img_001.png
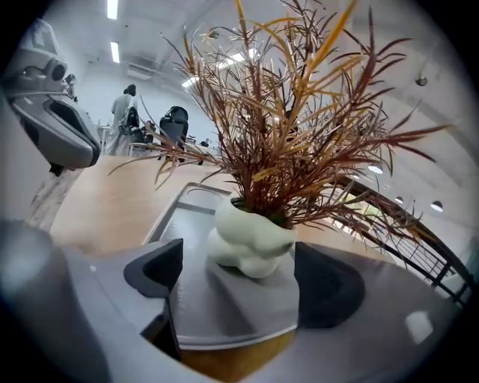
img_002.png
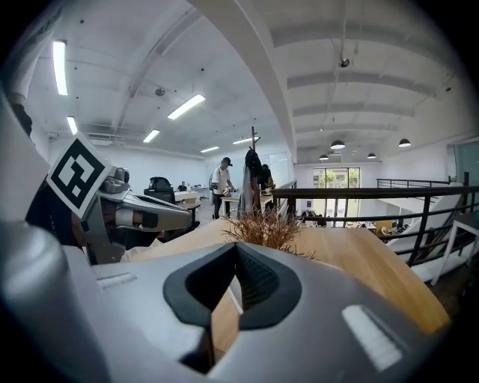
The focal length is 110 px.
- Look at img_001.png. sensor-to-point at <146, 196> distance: 208 mm
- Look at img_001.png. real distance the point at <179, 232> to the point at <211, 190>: 179 mm
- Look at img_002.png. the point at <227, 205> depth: 2616 mm
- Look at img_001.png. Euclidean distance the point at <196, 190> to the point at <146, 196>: 126 mm
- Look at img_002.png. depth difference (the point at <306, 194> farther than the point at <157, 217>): 672 mm
